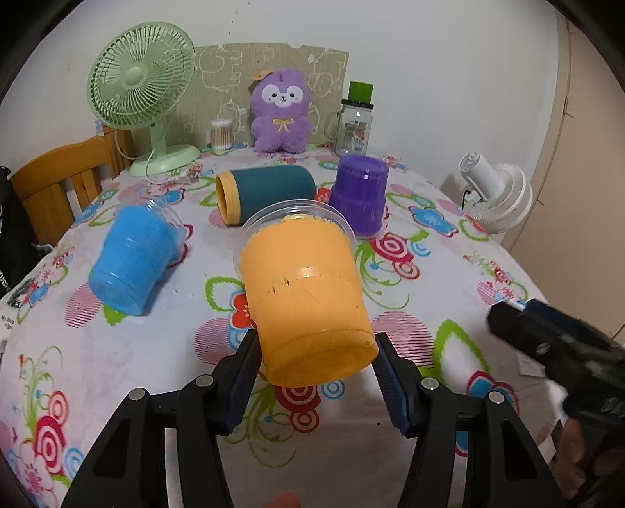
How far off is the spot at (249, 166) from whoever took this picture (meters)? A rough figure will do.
The camera is 0.41 meters from the spot at (249, 166).
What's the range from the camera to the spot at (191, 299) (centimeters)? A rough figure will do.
About 18 centimeters.
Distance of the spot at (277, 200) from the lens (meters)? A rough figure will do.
About 0.25 meters from the camera.
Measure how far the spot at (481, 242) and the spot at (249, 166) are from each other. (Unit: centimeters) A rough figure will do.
I'd say 42 centimeters.
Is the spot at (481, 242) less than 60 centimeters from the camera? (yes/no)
Yes
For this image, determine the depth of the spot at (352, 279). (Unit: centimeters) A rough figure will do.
The depth is 11 centimeters.
